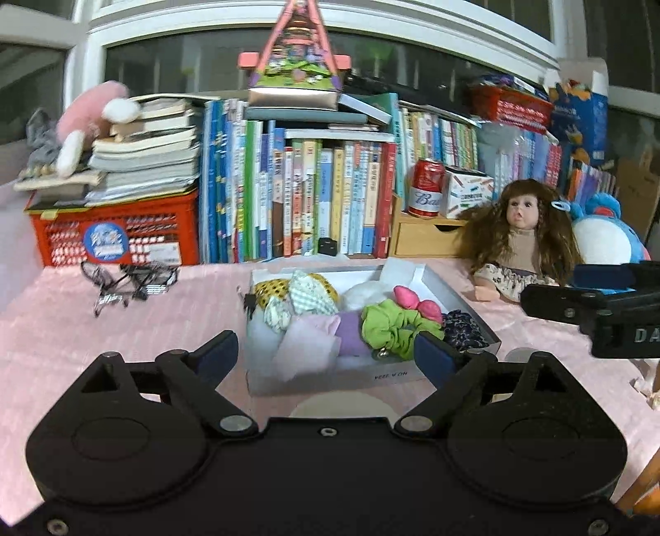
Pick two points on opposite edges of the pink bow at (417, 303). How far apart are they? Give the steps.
Physical span ≈ 6.4 cm
Opposite edges: (393, 291), (442, 316)
Apparent span = sqrt((442 - 393)^2 + (316 - 291)^2) = 55 px
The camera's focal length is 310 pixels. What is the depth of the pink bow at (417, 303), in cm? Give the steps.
Depth = focal length * physical span / apparent span = 310 * 6.4 / 55 = 36.1 cm
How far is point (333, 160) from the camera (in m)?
0.558
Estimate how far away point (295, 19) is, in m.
0.469
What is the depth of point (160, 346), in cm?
32.8
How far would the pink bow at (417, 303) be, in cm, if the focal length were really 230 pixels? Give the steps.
Depth = focal length * physical span / apparent span = 230 * 6.4 / 55 = 26.8 cm
